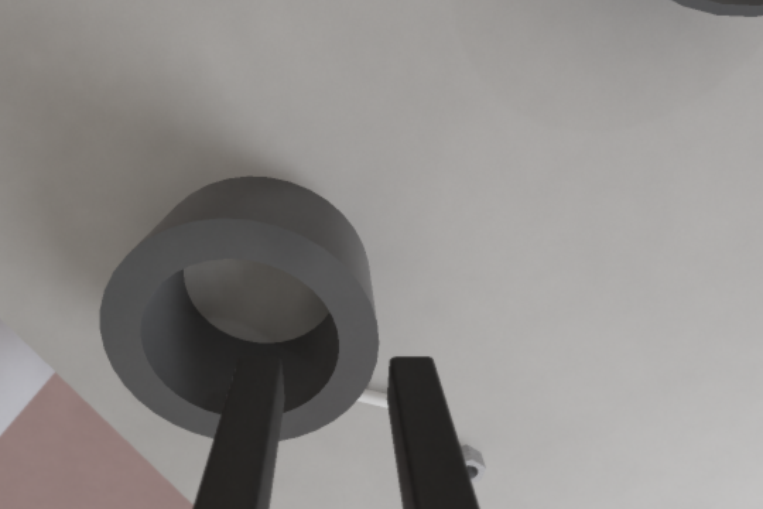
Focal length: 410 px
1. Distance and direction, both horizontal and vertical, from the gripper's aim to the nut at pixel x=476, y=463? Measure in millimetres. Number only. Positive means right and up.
[82, -137]
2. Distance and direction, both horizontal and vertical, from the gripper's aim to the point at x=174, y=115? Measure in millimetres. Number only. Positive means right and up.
[-67, 57]
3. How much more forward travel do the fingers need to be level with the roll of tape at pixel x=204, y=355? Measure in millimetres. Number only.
65
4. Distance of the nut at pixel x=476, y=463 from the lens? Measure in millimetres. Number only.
239
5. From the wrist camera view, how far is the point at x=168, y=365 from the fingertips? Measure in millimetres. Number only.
93
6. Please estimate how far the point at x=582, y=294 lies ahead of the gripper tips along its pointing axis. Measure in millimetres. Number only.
85
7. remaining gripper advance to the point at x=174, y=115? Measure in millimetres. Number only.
87
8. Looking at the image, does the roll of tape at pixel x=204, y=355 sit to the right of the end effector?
no
